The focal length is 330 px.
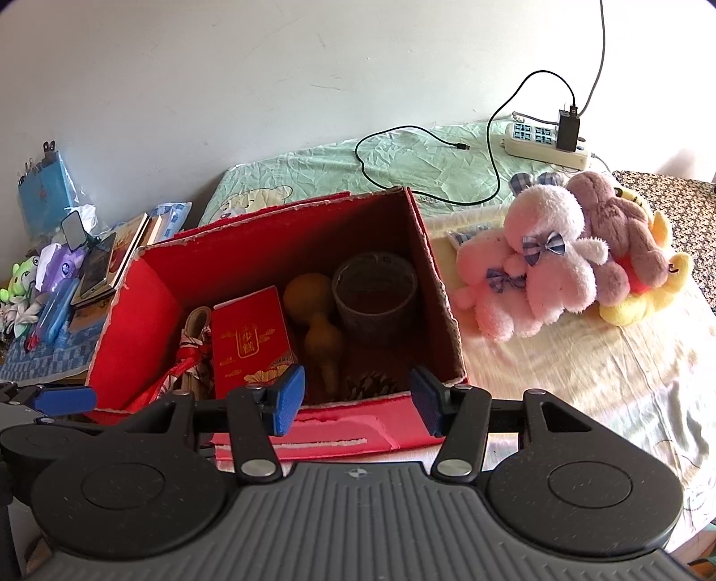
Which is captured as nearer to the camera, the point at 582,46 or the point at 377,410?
the point at 377,410

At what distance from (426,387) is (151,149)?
79.7 cm

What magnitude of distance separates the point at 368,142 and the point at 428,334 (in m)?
0.479

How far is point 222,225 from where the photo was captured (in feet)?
0.990

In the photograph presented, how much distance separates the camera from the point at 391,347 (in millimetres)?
321

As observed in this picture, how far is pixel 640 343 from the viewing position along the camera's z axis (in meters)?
0.272

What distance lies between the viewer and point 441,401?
93 millimetres

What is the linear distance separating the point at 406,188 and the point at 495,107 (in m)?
0.514

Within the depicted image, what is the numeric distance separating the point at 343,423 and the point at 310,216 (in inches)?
7.52

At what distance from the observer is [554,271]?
26.0cm

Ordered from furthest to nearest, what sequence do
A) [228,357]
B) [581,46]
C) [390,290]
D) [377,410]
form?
1. [581,46]
2. [390,290]
3. [228,357]
4. [377,410]

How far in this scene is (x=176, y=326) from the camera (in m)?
0.363

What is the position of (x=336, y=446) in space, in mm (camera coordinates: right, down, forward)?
(-18, 117, 231)

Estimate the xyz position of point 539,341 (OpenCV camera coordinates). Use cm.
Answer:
(18.6, 5.4, 30.7)

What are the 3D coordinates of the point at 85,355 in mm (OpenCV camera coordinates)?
(-464, 112, 416)

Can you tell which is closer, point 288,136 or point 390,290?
point 390,290

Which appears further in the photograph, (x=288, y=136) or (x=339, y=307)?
(x=288, y=136)

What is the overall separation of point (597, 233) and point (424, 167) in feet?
1.108

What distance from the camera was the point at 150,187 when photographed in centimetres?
68.5

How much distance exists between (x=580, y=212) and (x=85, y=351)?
2.341ft

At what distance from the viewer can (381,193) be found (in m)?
0.291

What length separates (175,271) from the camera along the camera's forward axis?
336 millimetres

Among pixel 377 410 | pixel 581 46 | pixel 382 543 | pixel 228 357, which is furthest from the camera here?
pixel 581 46
